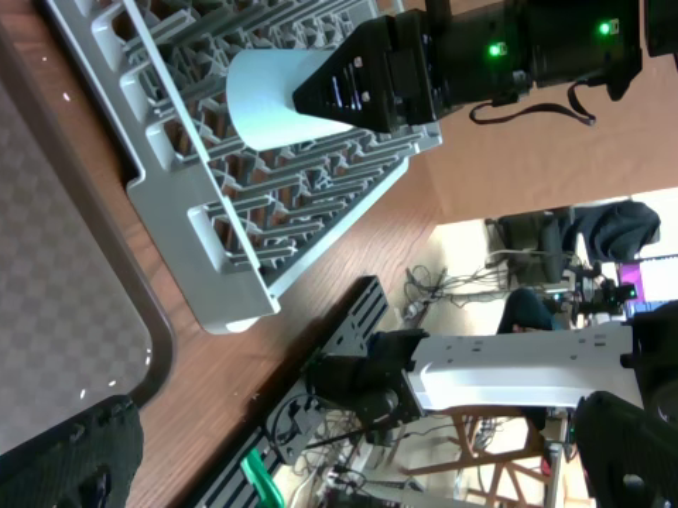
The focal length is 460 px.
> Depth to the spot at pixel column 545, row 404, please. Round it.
40 cm
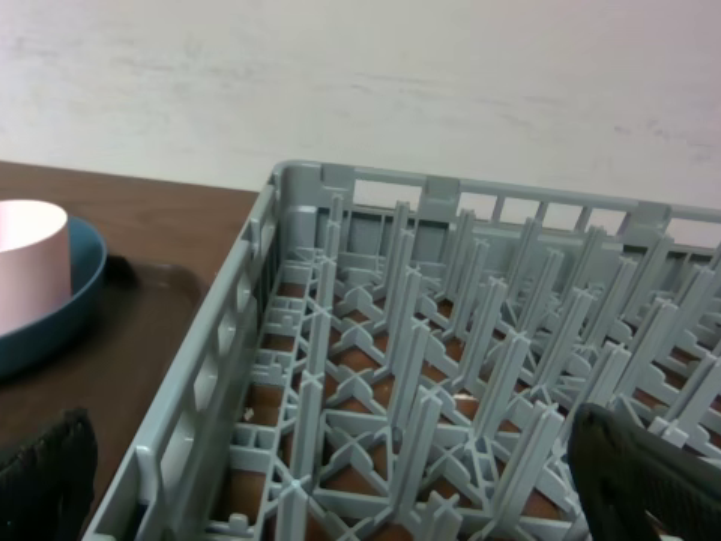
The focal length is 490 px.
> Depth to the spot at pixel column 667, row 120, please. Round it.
55 cm
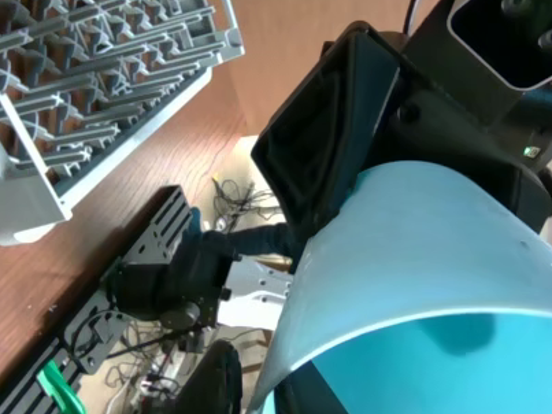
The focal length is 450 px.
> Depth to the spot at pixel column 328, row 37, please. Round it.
83 cm
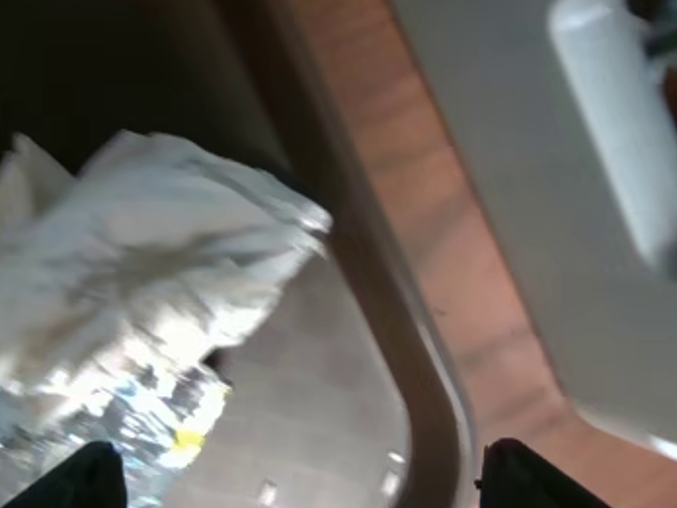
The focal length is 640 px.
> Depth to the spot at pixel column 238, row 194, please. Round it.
15 cm
